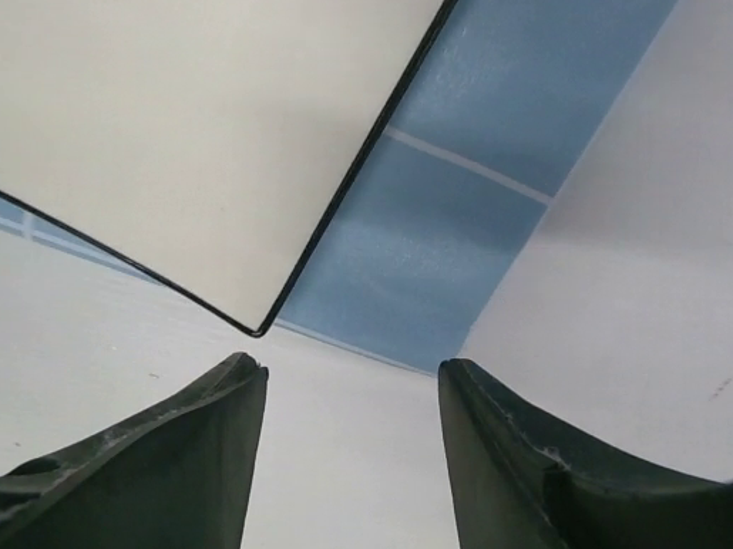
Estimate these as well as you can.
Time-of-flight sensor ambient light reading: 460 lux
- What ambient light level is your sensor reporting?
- 460 lux
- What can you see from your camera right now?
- I can see a cream panel with a thin dark border, a blue sheet with pale lines, a whitish surface and my two dark gripper fingers.
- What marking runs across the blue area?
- A pale, whitish line runs across the blue area.
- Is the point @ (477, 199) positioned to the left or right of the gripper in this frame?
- Should be right.
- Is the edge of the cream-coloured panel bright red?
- No, the cream-coloured panel has a black edge.
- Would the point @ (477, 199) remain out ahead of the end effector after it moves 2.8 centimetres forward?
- yes
